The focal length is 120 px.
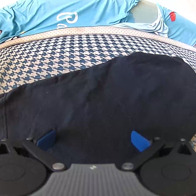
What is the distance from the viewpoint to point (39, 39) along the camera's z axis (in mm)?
342

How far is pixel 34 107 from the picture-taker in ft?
0.535

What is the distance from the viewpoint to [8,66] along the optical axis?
0.237 meters

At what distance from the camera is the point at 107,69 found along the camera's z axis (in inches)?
9.19

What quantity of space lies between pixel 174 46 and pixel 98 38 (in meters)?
0.359

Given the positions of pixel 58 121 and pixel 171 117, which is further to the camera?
pixel 171 117

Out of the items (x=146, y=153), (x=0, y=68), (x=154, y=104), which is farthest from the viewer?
(x=0, y=68)

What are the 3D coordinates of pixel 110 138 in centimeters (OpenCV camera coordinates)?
(1.7, 5.3, 15.1)

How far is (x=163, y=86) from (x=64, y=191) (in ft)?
0.823

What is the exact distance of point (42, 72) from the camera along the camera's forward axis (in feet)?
0.762

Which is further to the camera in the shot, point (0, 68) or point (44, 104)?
point (0, 68)

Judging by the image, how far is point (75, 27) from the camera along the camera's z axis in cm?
36.1

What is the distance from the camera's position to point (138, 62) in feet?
0.764

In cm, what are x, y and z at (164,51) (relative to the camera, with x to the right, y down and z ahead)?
(23.3, -16.4, 34.6)

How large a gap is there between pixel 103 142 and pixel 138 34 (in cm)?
41.9

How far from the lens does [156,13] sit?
37.3 cm

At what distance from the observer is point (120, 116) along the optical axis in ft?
0.566

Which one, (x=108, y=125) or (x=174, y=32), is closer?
(x=108, y=125)

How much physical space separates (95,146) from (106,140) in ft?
0.059

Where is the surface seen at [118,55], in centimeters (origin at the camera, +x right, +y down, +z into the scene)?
(5.4, -11.1, 28.9)

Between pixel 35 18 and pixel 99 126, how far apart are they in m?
0.436

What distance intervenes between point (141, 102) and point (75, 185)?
6.86 inches

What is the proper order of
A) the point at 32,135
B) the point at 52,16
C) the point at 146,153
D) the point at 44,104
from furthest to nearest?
the point at 52,16
the point at 44,104
the point at 32,135
the point at 146,153
